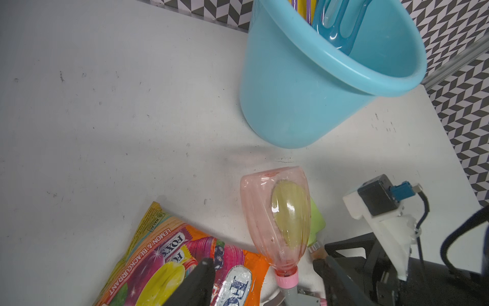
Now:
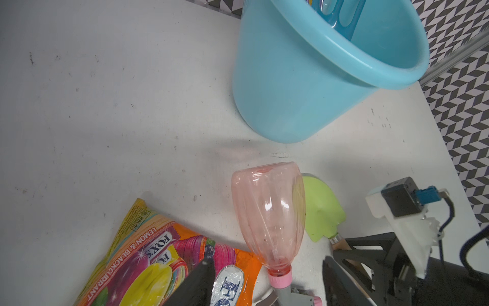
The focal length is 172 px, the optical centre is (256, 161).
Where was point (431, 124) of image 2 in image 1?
[437, 127]
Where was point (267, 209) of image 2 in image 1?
[274, 211]
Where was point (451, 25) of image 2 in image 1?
[453, 30]
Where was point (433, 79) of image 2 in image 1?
[438, 83]
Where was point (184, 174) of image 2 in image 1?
[194, 179]
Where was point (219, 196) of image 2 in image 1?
[228, 200]
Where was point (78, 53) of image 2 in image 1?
[100, 70]
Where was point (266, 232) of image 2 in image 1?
[273, 234]
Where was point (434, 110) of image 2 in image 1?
[440, 113]
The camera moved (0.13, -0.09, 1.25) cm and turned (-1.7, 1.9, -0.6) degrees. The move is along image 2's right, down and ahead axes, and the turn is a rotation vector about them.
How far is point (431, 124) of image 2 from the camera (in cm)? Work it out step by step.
In image 1: (437, 127)
Lens distortion: small
Corrected for the turn = (437, 127) rotated by (1.7, -1.9, 0.6) degrees = (427, 125)
Parallax in x = 427 - 431 = -4 px, too small to triangulate
Depth ≈ 54.1 cm
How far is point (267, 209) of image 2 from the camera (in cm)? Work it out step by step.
In image 1: (274, 211)
Lens distortion: small
Corrected for the turn = (274, 211) rotated by (1.7, -1.9, 0.6) degrees = (268, 206)
Parallax in y = 206 - 209 = -3 px, too small to triangulate
Depth ≈ 18.8 cm
